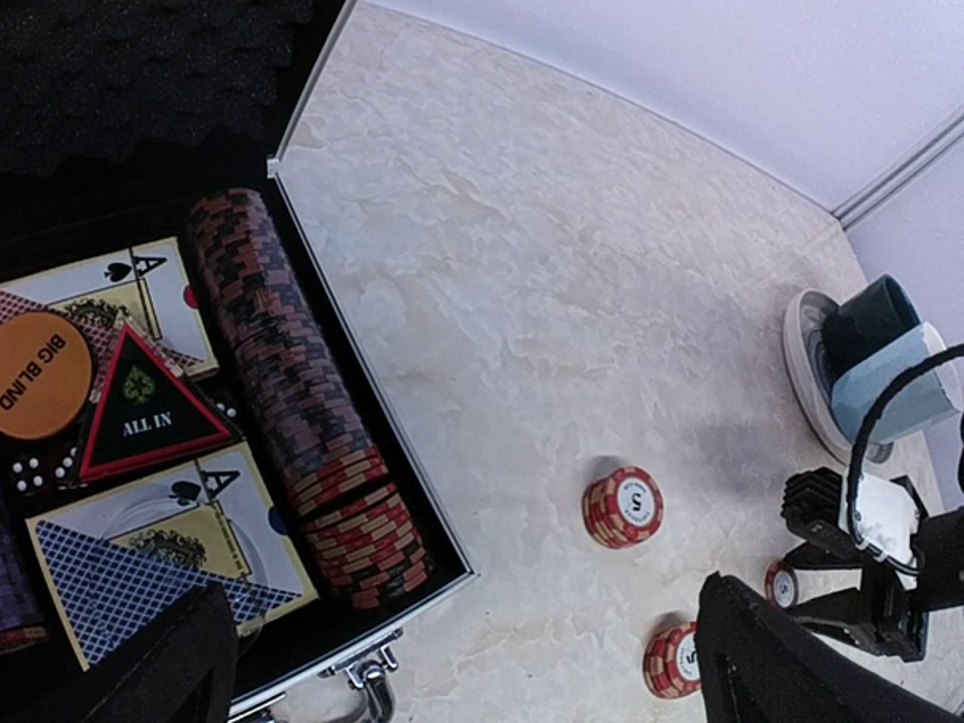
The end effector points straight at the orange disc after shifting 0.154 m to the left and 0.008 m up.
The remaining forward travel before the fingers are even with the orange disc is 0.083 m.
